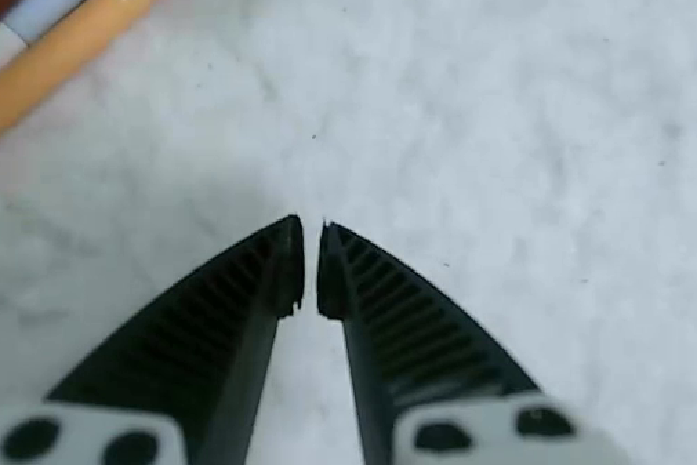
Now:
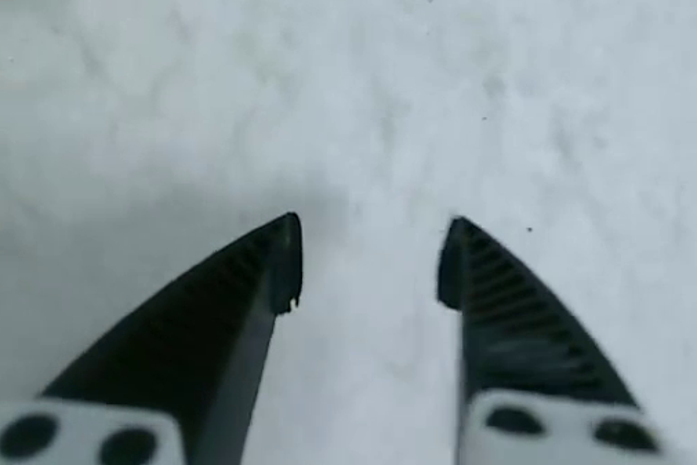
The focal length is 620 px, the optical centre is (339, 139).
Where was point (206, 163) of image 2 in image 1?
[368, 193]
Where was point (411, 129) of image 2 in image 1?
[576, 172]
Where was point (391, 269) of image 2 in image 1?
[549, 317]
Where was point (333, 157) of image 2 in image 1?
[493, 196]
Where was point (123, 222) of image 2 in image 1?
hidden
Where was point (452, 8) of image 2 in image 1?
[624, 48]
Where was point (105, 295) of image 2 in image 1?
hidden
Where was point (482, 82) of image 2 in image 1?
[655, 126]
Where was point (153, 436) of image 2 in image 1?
on the gripper
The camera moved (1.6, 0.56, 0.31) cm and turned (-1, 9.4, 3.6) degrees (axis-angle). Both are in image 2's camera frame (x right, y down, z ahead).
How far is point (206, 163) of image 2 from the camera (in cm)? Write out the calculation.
In image 1: (368, 193)
Lens distortion: small
Without the rotation = (368, 193) rotated by (1, -9.4, -3.6) degrees = (269, 184)
Shift in x = 269 - 206 = 63 px
Pixels from centre = 269 - 339 = -70 px
Depth = (focal length * move right - pixels from centre * move ahead) / shift = (620 * 1.6 - (-70) * 0.31) / 63 = (992 - (-21.7)) / 63 = 1013.7 / 63 = 16.1 cm
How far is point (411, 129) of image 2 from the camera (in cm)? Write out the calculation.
In image 1: (576, 172)
Lens distortion: small
Without the rotation = (576, 172) rotated by (1, -9.4, -3.6) degrees = (466, 149)
Shift in x = 466 - 411 = 55 px
Pixels from centre = 466 - 339 = 127 px
Depth = (focal length * move right - pixels from centre * move ahead) / shift = (620 * 1.6 - 127 * 0.31) / 55 = (992 - 39.37) / 55 = 952.63 / 55 = 17.3 cm
